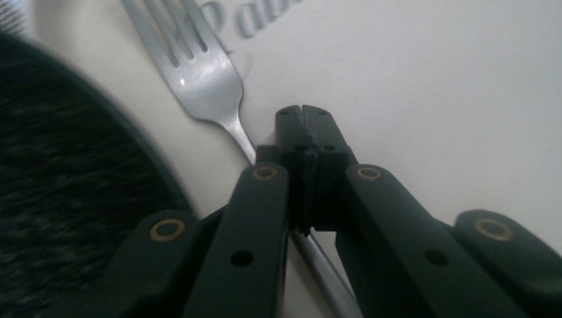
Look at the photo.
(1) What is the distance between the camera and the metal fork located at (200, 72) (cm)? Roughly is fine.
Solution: 11 cm
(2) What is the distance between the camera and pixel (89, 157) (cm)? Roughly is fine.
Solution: 8 cm
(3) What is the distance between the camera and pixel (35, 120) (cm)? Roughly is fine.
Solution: 8 cm
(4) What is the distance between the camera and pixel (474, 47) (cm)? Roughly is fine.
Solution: 13 cm
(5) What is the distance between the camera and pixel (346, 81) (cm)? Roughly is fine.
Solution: 12 cm
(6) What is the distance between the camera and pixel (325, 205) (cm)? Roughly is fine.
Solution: 9 cm
